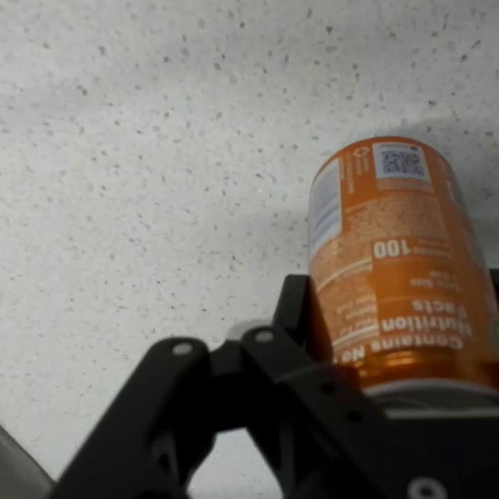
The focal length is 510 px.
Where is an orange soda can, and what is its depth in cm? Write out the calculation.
Pixel: (396, 257)
Endpoints: (311, 290), (482, 257)
Size in the image = sqrt((482 - 311)^2 + (290 - 257)^2) = 174 px
Physical size: about 5.2 cm
Distance from the camera = focal length * physical size / size in the image = 510 * 5.2 / 174 = 15.2 cm
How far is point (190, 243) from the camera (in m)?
0.254
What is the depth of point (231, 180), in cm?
22.9
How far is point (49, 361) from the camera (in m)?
0.321
